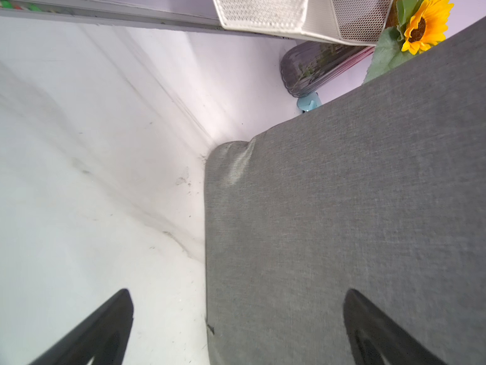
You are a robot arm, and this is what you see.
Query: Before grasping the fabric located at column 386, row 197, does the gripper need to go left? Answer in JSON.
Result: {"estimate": false}
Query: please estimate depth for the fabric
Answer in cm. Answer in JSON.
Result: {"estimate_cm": 13.3}
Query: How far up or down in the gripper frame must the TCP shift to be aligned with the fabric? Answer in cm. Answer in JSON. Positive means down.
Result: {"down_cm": -2.0}
